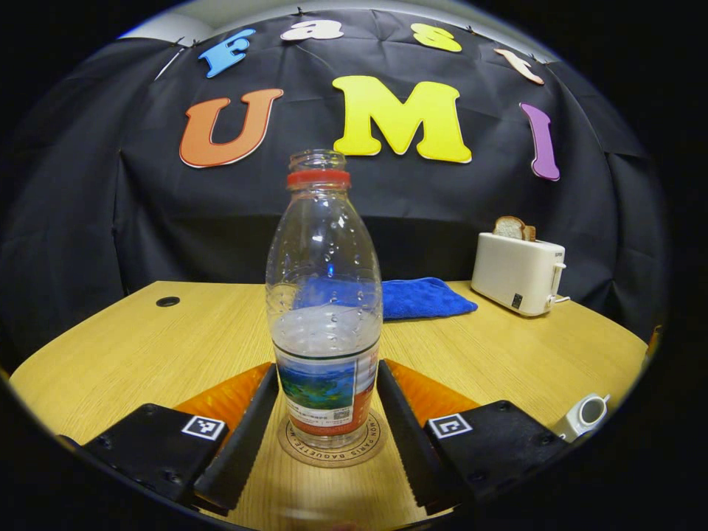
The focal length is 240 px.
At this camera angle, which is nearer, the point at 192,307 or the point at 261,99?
the point at 192,307

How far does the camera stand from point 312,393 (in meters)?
0.103

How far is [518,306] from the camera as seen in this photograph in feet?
1.196

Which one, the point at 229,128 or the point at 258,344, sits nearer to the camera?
the point at 258,344

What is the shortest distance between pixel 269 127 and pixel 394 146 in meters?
0.307

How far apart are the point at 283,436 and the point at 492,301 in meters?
0.478

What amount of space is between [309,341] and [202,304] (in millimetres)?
385

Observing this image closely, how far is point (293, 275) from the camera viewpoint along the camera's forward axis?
0.098 meters

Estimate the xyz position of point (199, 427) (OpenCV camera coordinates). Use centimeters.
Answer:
(-5.8, 7.2, 5.5)

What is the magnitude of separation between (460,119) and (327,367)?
2.343 ft

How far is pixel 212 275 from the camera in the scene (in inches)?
21.01

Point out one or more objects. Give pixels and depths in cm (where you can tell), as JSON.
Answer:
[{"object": "coaster", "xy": [332, 446], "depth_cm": 11.8}, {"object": "desk", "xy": [156, 346], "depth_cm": 21.2}, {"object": "water bottle", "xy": [324, 325]}]

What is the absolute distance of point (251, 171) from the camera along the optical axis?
47.7cm

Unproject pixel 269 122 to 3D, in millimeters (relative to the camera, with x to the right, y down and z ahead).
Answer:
(-198, -406, 458)

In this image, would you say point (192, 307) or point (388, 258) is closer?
point (192, 307)

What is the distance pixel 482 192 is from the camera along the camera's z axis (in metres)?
0.531

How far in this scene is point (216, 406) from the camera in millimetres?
79

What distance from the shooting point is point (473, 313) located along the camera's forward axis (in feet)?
1.271
